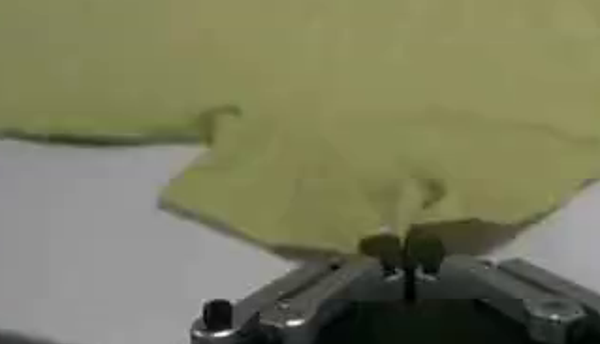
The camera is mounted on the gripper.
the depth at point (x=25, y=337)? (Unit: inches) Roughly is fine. roughly 10 inches
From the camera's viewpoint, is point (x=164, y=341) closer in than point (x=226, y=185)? yes
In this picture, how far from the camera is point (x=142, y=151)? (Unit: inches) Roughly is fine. roughly 13 inches
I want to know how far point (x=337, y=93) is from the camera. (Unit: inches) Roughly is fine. roughly 14 inches
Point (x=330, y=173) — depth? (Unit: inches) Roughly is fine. roughly 12 inches
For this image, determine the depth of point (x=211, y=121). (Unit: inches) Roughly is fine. roughly 14 inches
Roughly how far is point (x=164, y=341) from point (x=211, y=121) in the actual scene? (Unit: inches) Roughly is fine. roughly 5 inches
